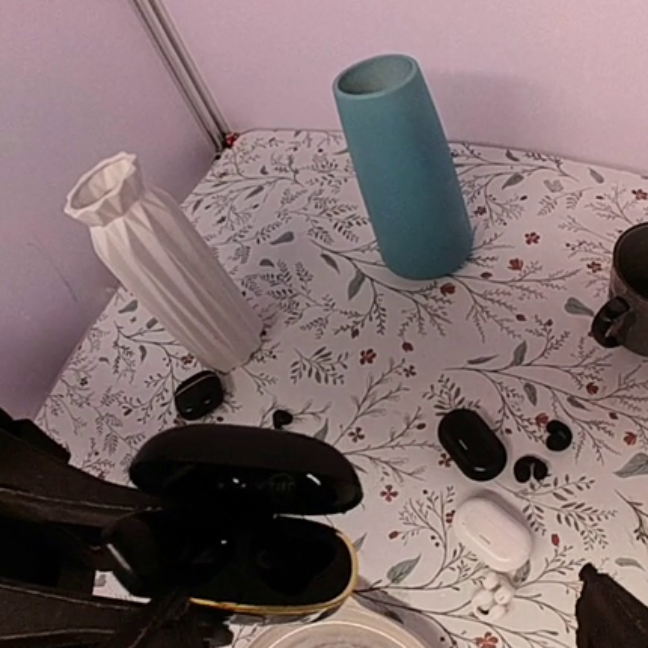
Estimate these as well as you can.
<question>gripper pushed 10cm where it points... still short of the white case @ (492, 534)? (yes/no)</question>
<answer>Yes.</answer>
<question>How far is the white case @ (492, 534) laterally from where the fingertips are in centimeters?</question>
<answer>To be in line with the white case @ (492, 534), the fingertips should slide 8cm right.</answer>
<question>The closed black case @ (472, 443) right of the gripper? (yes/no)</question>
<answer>Yes.</answer>
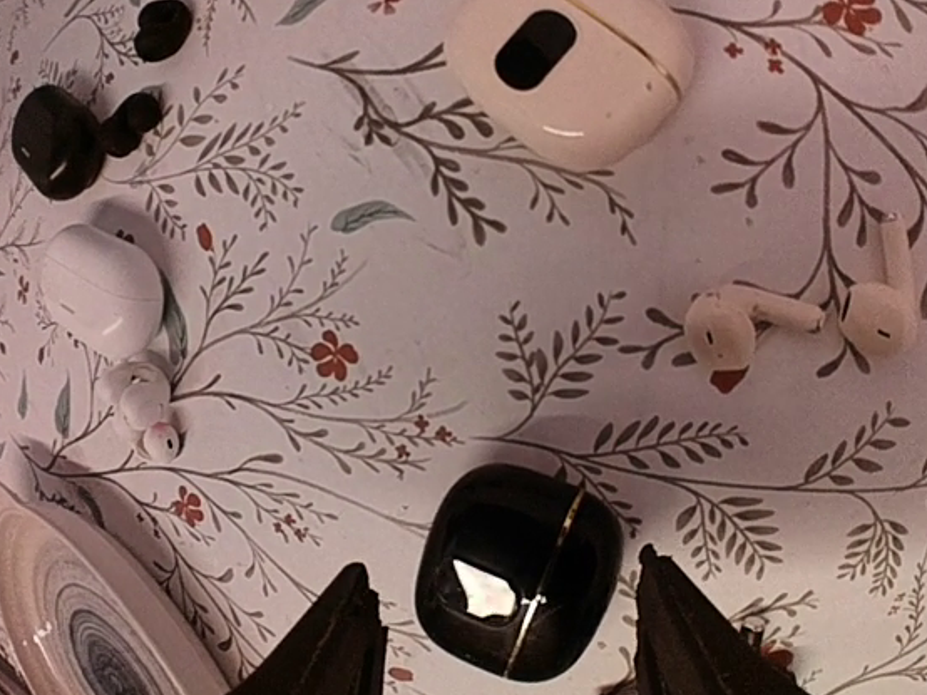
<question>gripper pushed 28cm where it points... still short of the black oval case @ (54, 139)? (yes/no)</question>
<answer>No.</answer>
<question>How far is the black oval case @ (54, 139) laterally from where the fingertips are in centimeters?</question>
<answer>To be in line with the black oval case @ (54, 139), the fingertips should slide 17cm left.</answer>
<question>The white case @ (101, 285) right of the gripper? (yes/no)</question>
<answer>No.</answer>
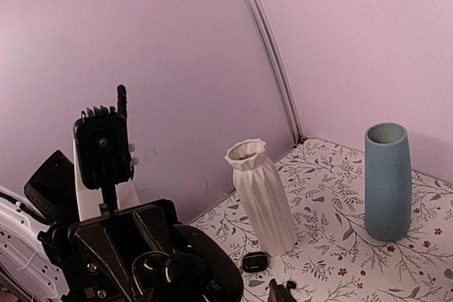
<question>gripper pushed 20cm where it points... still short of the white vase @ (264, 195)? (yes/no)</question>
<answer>Yes.</answer>
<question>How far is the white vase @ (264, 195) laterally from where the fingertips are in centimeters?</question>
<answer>To be in line with the white vase @ (264, 195), the fingertips should slide 9cm right.</answer>
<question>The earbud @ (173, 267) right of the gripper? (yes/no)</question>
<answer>No.</answer>
